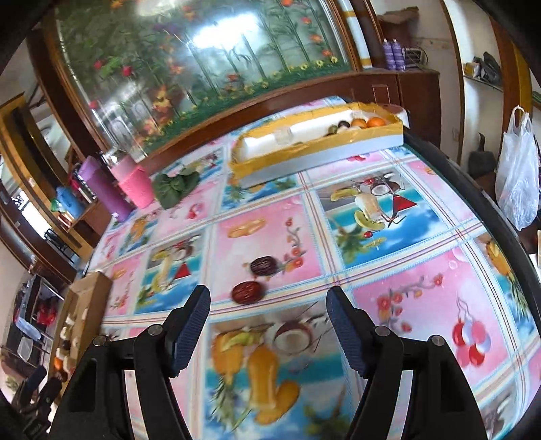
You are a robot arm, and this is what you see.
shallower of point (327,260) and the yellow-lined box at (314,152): point (327,260)
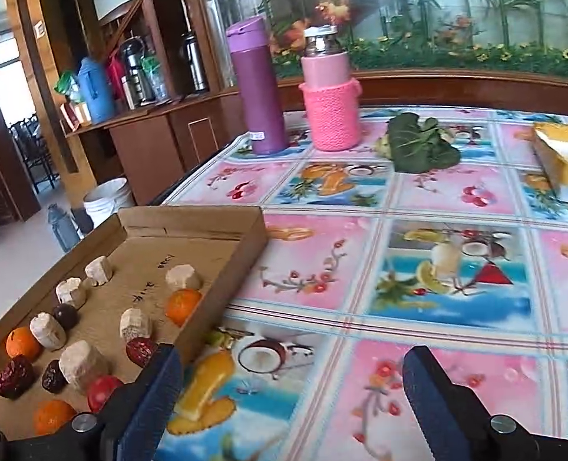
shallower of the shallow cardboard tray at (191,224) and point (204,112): the shallow cardboard tray at (191,224)
